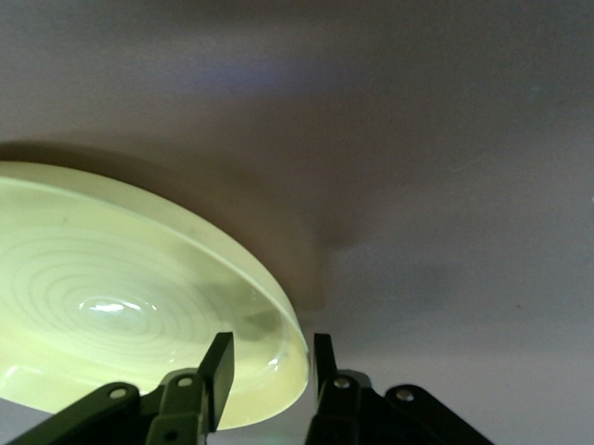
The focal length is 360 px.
depth from camera for pixel column 35, row 69
In mm, please. Digits only.
Answer:
94
Between pixel column 579, row 140 and the yellow plate at column 122, row 287, what's closest to the camera?
Answer:
pixel column 579, row 140
From the camera, how far is pixel column 113, row 108? In mm, please. Digits only.
Answer:
100
